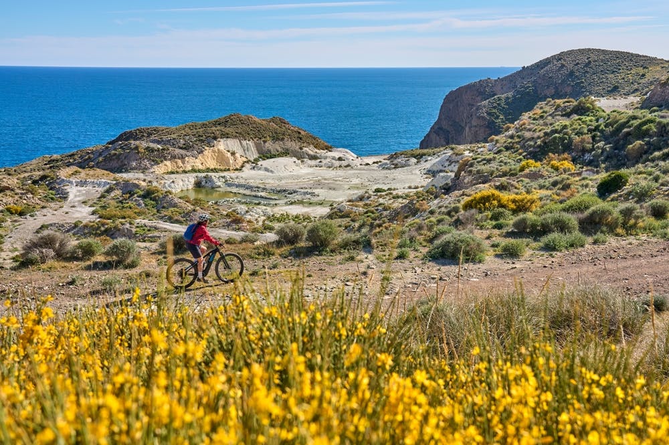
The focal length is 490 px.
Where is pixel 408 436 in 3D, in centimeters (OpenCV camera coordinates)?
(32, 91, 209)

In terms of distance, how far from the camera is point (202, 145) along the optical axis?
5797cm

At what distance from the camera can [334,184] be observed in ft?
158

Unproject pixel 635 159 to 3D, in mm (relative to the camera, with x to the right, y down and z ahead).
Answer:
(14647, -3079, 23891)

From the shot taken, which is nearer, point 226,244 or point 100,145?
point 226,244

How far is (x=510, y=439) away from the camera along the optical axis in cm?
229

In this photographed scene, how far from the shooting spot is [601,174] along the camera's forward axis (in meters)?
22.5

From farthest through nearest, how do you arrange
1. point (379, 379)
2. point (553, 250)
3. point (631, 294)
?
point (553, 250)
point (631, 294)
point (379, 379)

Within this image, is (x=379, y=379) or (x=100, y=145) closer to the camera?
(x=379, y=379)

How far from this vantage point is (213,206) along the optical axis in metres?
38.7

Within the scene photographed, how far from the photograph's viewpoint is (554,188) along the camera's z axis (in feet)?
70.0

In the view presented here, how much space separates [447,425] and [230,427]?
1233mm

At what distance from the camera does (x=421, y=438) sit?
242cm

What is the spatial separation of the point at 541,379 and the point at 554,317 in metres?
3.68

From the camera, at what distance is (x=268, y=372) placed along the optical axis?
101 inches

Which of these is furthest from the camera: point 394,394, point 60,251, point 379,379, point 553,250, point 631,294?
point 60,251

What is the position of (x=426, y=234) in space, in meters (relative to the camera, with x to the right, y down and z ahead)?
(2.83, 0.36, 15.09)

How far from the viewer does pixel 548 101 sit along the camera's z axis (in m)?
56.1

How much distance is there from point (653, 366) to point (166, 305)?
4195 millimetres

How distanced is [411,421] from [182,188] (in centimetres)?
4777

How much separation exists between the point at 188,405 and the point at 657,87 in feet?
142

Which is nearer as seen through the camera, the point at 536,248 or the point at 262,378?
the point at 262,378

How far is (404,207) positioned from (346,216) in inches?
228
